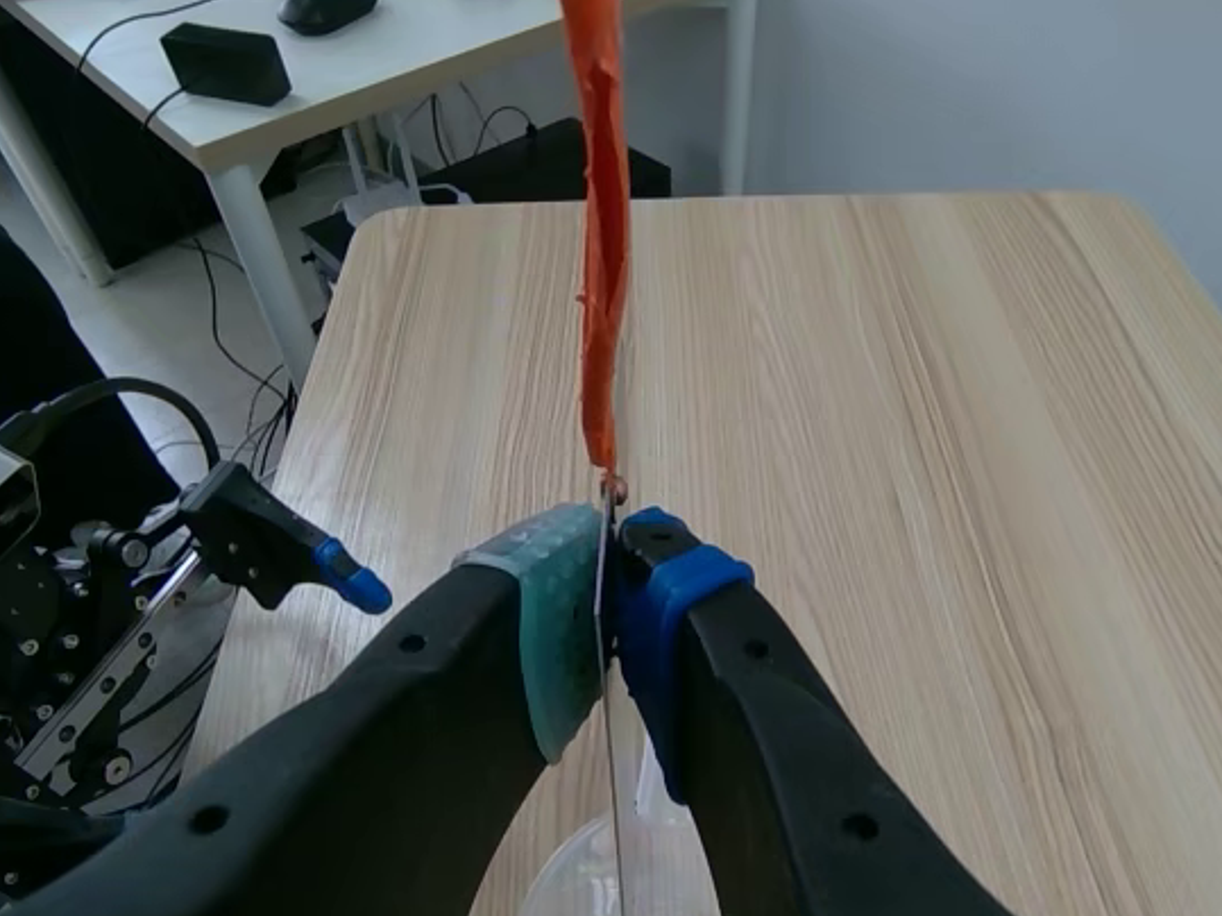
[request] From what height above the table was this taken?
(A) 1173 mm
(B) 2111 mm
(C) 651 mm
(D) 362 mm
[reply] D
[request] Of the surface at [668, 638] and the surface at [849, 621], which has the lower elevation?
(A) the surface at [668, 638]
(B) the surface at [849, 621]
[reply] B
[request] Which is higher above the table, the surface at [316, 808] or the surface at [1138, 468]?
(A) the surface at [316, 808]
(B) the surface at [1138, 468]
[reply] A
